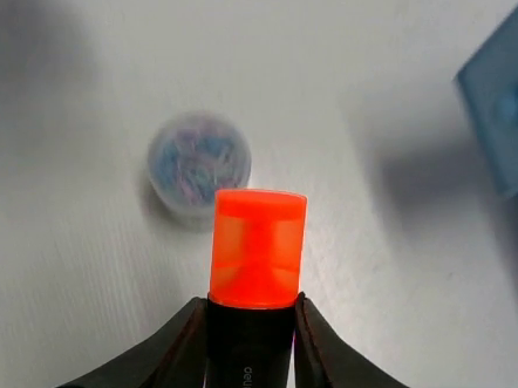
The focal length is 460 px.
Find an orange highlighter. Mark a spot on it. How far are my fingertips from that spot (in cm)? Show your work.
Where the fingertips would meet: pixel (251, 308), depth: about 14.9 cm
Orange highlighter: pixel (259, 227), depth: about 13.0 cm
Forward = object depth - fingertip depth = 13.0 - 14.9 = -1.9 cm
Right of the fingertips: about 0.3 cm
Down from the fingertips: about -2.5 cm
Total distance = sqrt(forward^2 + right^2 + down^2) = sqrt((-1.9)^2 + 0.3^2 + (-2.5)^2) = 3.2 cm
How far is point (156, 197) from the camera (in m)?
0.306
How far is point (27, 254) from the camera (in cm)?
29.2
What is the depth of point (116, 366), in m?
0.087
